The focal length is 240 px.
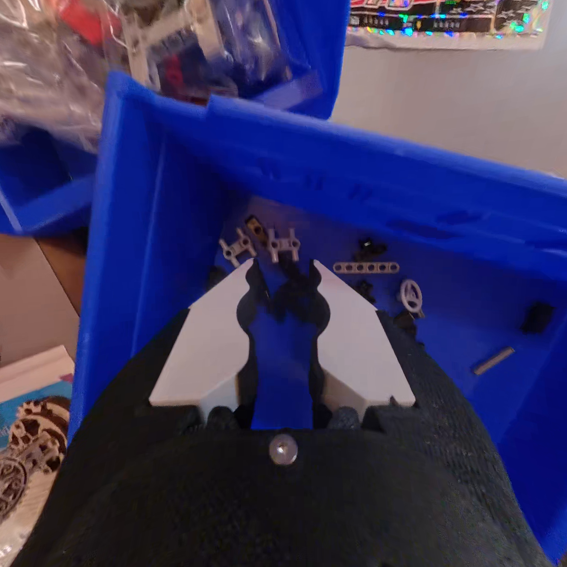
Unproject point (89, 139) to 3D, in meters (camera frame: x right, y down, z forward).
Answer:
(-0.098, -0.073, 0.123)

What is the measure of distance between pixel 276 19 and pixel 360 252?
13.3 cm

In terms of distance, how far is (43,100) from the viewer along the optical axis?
0.102 meters

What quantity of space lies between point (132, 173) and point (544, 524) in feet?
1.036

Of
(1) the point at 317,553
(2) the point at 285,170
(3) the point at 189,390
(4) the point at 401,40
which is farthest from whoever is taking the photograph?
(4) the point at 401,40

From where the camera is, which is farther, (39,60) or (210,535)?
(39,60)

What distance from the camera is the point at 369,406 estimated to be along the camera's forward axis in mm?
62

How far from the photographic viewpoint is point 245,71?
0.374 ft

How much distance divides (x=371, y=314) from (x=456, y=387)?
3.4 centimetres

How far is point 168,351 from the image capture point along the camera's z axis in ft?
0.251

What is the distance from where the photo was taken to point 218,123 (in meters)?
0.089

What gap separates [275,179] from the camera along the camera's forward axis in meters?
0.131

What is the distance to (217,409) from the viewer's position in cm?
6.0

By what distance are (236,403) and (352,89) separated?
0.658 feet

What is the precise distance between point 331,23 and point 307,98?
2.8cm

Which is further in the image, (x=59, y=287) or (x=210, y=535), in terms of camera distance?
(x=59, y=287)

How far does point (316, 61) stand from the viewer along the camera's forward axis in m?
0.117

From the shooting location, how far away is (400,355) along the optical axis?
7.6 centimetres

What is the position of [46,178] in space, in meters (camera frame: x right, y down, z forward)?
(-0.165, -0.073, 0.170)

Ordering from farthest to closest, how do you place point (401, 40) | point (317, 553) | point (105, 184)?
point (401, 40) > point (105, 184) > point (317, 553)

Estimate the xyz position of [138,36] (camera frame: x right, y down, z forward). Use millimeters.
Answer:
(-61, -104, 103)

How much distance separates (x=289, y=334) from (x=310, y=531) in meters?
0.156

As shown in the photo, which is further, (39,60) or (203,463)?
(39,60)
